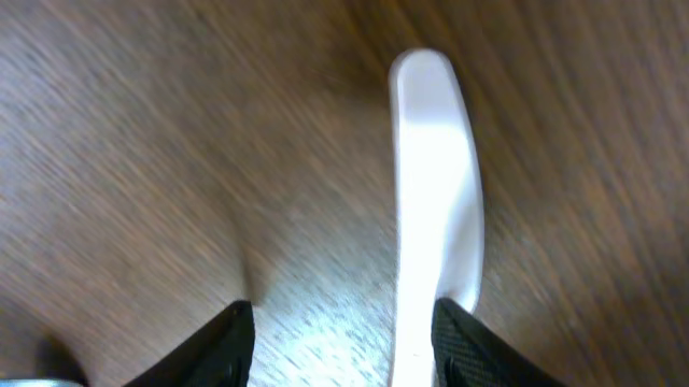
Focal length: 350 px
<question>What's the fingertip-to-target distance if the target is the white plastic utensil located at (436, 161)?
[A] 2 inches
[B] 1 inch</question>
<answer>[A] 2 inches</answer>
